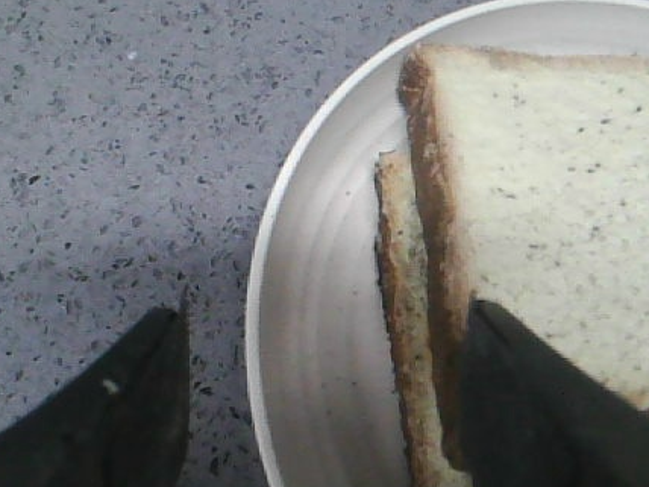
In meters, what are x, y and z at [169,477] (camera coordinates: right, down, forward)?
(-0.022, 0.033, 0.109)

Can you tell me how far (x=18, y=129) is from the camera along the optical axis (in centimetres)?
20.6

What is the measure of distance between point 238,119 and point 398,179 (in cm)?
5.3

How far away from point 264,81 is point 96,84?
0.160 ft

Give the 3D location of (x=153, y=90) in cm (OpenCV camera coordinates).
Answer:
(-5.0, -4.5, 21.5)

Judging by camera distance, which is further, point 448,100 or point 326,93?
point 326,93

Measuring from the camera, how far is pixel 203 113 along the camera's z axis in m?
0.215

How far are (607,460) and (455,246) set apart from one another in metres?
0.087

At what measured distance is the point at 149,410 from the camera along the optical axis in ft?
0.322

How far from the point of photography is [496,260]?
159 mm

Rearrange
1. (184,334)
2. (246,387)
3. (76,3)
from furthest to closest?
1. (76,3)
2. (246,387)
3. (184,334)

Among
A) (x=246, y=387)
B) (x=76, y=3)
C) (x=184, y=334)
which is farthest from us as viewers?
(x=76, y=3)

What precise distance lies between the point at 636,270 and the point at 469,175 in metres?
0.041

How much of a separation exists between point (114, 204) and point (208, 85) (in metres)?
0.045

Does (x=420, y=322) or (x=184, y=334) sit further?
(x=420, y=322)

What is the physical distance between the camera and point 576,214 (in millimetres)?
169

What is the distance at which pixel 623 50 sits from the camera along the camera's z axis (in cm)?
22.0

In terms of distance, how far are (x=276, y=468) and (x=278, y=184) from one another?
65 mm

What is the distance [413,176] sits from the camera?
7.68 inches

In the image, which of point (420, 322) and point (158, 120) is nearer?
point (420, 322)

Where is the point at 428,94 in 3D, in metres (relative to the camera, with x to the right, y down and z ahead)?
(0.026, -0.038, 0.187)

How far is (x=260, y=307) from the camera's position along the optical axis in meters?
0.174

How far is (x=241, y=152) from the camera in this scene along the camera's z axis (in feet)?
0.697
